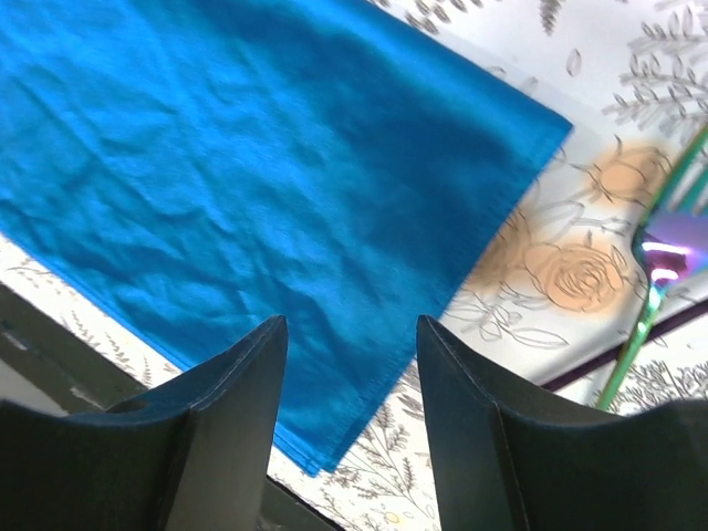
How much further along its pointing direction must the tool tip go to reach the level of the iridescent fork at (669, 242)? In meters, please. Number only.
0.013
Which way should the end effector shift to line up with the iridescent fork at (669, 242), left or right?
right
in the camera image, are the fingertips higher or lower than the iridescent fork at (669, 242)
Lower
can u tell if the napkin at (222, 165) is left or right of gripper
left
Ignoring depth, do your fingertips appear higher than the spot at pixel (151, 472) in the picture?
Yes
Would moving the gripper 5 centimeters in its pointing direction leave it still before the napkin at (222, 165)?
Yes
